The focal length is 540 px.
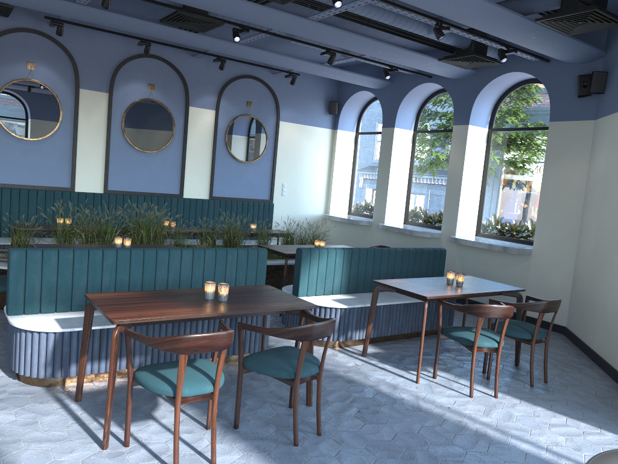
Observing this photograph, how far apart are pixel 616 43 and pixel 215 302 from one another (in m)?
5.45

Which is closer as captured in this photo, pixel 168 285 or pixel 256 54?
pixel 168 285

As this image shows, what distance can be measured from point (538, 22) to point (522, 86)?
2768mm

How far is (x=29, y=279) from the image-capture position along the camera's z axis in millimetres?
4007

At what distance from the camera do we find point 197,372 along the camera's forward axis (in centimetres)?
311

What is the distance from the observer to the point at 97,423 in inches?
134

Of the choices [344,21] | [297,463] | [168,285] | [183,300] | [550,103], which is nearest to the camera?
[297,463]

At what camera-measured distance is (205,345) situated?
286cm

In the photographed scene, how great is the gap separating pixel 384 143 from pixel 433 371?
5426mm

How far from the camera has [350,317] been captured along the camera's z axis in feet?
17.6

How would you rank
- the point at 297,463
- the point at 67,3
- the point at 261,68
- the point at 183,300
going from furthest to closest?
the point at 261,68 → the point at 67,3 → the point at 183,300 → the point at 297,463

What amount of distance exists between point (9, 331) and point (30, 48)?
200 inches

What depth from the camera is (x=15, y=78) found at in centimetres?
746

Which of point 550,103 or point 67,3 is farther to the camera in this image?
point 550,103

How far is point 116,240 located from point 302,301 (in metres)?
2.58

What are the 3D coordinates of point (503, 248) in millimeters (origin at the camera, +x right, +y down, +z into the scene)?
(2606, 215, 7187)

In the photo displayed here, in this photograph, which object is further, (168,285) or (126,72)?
(126,72)

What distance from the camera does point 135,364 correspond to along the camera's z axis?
4.14 meters

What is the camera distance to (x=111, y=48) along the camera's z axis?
8.12 meters

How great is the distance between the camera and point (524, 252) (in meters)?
7.11

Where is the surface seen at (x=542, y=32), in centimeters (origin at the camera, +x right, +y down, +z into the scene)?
(249, -212, 569)

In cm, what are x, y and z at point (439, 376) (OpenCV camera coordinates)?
(117, 130, 483)

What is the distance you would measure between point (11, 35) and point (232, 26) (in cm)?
309
